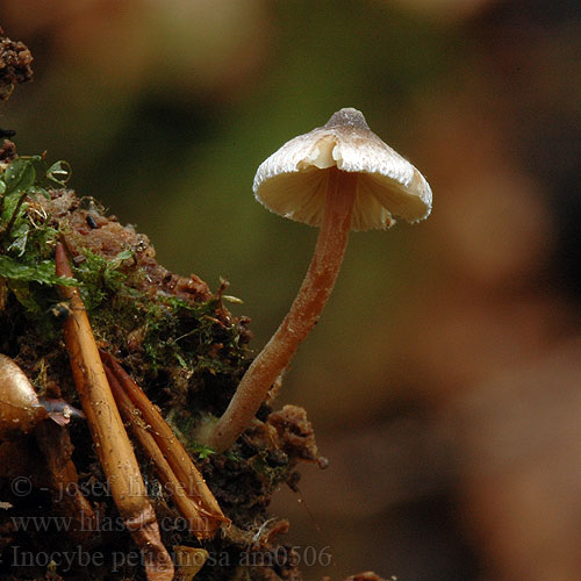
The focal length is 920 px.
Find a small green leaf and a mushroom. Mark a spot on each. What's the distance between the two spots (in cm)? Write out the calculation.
Small green leaf: at (20, 176), depth ≈ 5.9 cm
Mushroom: at (337, 206), depth ≈ 6.8 cm
Gap across the image ≈ 2.1 cm
Depth gap = 6.8 - 5.9 = 0.9 cm
Total distance = √(gap across the image² + depth gap²) = √(2.1² + 0.9²) = 2.3 cm
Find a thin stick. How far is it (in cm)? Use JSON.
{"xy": [171, 449], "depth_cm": 6.0}
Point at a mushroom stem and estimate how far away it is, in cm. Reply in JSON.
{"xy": [295, 315], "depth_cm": 6.8}
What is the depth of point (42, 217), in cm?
6.4
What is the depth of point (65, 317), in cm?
5.8
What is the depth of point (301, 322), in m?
0.07
